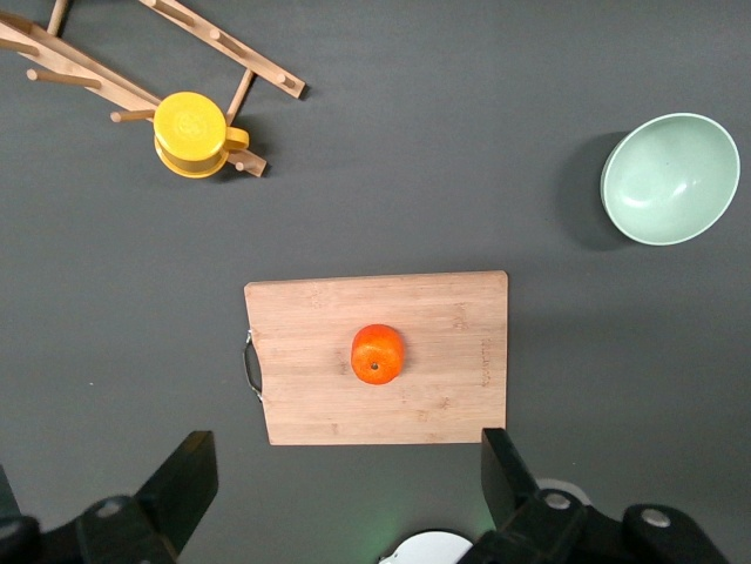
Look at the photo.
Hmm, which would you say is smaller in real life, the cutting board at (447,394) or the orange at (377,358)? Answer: orange
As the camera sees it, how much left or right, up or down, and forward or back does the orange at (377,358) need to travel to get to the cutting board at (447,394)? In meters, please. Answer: right: 0.093 / down: 0.058 / forward: 0.069
